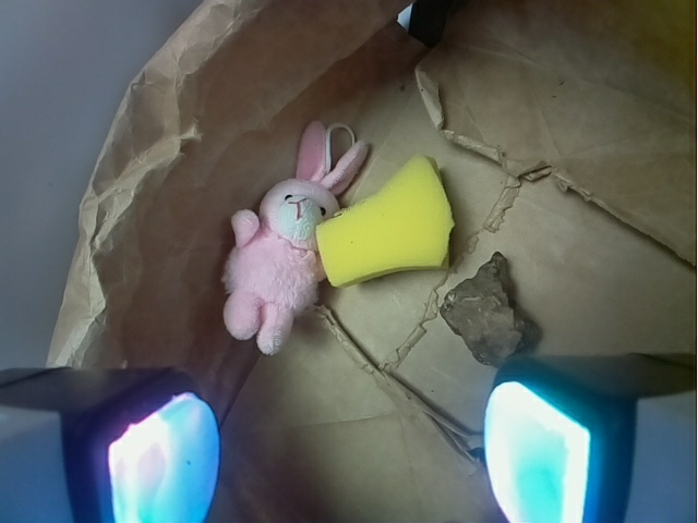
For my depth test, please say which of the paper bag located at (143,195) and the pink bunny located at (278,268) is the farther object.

the pink bunny

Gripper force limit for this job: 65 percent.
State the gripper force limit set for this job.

65 percent

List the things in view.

A pink plush bunny, a yellow sponge and a brown rock lie on creased brown paper, with two gripper fingers at the bottom edge.

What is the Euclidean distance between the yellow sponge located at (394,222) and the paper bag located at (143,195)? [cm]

8.7 cm

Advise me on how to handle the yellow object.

Grip gently; it looks soft and squeezable.

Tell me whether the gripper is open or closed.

It is open.

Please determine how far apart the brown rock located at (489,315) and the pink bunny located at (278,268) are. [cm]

8.3 cm

